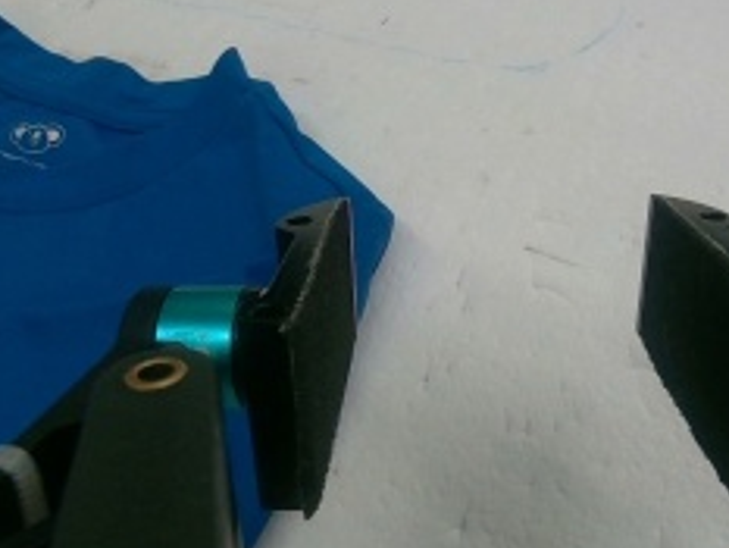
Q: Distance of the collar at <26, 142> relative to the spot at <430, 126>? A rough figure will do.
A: Looks like 13 cm.
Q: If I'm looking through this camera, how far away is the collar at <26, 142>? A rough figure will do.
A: Looks like 22 cm.
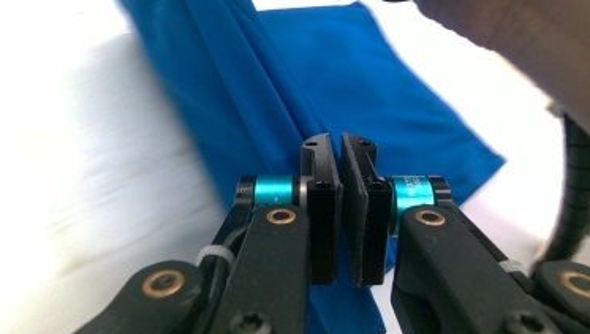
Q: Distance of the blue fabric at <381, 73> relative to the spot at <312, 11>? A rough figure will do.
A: Looks like 8 cm.
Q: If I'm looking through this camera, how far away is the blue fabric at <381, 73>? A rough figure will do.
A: Looks like 30 cm.
